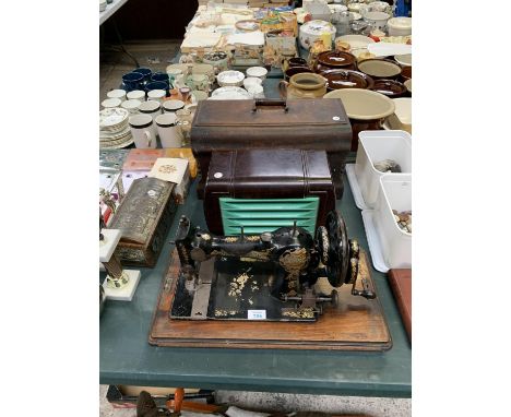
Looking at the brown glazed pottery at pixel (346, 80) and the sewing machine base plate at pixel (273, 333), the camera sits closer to the sewing machine base plate.
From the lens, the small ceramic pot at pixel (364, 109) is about 6.0 feet away.
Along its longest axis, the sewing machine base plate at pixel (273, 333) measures 1.7 feet.
